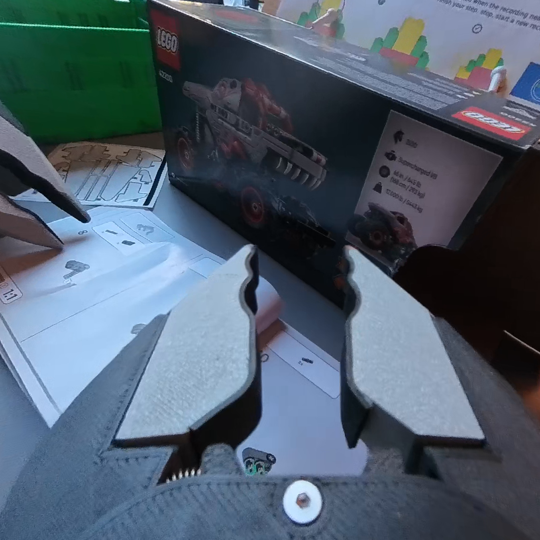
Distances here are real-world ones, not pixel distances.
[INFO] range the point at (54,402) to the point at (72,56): 310 millimetres.
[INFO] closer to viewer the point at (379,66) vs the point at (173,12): The point at (379,66).
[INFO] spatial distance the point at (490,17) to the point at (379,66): 125 millimetres.
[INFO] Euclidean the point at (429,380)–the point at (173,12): 266 millimetres.
